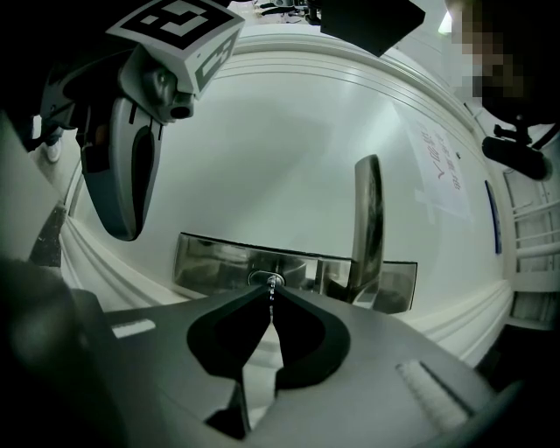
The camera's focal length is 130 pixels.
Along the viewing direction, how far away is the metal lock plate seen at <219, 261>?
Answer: 14.3 cm
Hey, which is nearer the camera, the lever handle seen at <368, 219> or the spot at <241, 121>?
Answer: the lever handle seen at <368, 219>
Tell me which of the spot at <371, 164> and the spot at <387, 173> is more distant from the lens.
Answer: the spot at <387, 173>
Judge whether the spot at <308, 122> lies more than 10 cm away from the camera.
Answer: yep
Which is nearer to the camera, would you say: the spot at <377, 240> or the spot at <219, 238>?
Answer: the spot at <377, 240>
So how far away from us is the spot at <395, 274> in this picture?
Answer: 13.4 cm
